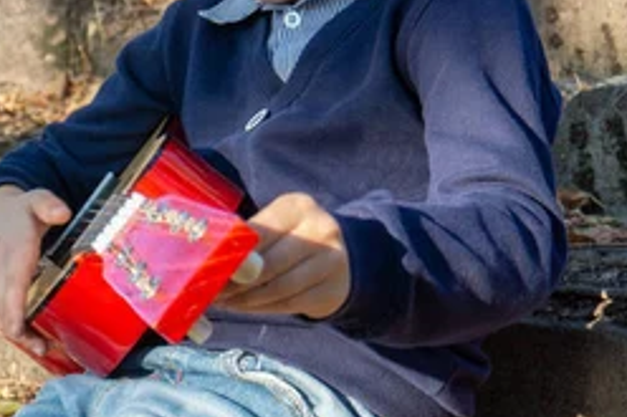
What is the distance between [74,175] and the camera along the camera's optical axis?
2.92 metres

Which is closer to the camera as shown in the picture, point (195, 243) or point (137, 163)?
point (195, 243)

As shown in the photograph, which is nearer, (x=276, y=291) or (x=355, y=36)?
(x=276, y=291)

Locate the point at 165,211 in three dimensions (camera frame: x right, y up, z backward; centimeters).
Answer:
(-15, 0, -197)

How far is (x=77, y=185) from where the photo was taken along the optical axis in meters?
2.92

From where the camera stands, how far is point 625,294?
2.94m

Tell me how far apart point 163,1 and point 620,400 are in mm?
2567

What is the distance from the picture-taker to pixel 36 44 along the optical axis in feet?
16.5

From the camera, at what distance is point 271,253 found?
199 centimetres

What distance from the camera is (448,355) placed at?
2556 millimetres

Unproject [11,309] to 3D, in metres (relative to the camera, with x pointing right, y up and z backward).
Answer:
(-0.40, -0.13, -2.52)

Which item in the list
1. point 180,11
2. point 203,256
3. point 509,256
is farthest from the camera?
point 180,11

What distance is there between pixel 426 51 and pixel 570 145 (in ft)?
4.01

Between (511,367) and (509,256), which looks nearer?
(509,256)

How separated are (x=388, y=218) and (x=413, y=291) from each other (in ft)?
0.28

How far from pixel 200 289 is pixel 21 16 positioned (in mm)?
3227

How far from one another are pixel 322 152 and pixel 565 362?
1.86 ft

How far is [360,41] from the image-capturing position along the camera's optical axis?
8.42ft

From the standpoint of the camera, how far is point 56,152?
292 cm

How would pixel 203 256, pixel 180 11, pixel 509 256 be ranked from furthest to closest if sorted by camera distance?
pixel 180 11, pixel 509 256, pixel 203 256

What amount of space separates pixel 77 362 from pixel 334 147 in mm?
473

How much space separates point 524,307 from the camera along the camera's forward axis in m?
2.28

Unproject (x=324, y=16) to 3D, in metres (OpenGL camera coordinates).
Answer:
(0.02, 0.27, -2.65)
